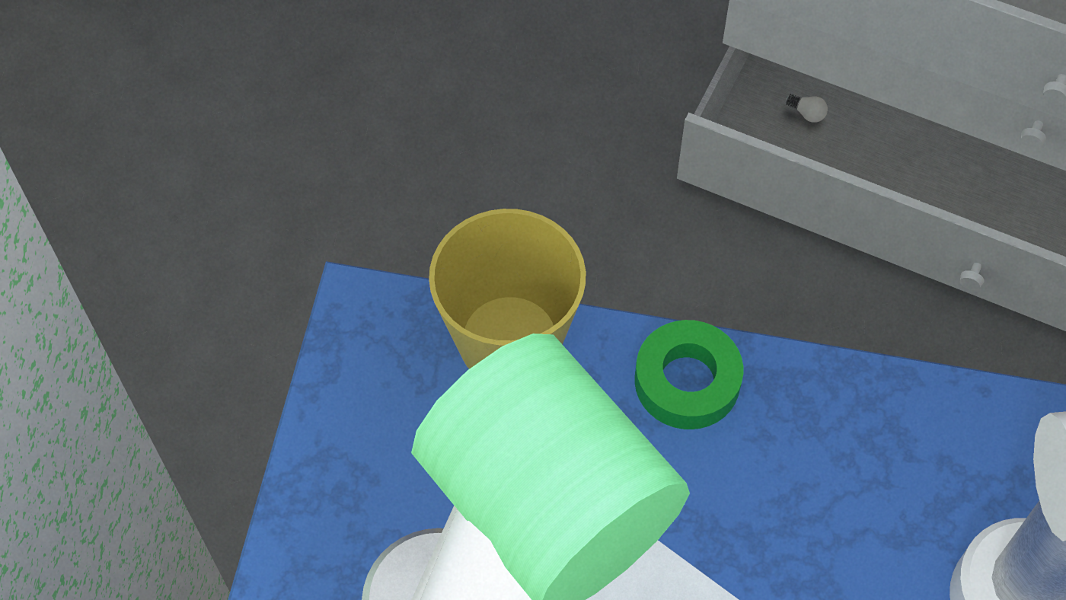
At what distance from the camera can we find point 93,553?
1.29m

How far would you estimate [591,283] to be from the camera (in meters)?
1.99

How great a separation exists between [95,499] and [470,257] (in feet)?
1.54

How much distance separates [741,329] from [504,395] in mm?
1477

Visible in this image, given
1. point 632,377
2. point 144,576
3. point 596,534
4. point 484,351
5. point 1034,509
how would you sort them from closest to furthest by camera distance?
point 596,534
point 1034,509
point 484,351
point 632,377
point 144,576

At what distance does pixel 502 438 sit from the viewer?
505 mm

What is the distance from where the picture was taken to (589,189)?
6.756ft

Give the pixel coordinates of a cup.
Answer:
[505, 280]

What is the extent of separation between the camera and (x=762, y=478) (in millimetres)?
953

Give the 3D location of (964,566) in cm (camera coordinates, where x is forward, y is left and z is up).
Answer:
(89.3, -23.5, -14.5)

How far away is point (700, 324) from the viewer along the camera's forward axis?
38.57 inches

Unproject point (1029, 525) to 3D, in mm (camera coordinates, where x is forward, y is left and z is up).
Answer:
(819, -248, -112)

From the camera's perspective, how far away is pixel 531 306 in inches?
39.48

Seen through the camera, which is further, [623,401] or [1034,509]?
[623,401]

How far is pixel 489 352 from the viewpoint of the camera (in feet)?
3.02

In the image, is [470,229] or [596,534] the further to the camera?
[470,229]

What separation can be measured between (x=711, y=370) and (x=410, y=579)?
26.1cm

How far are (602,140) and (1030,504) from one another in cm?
121.0
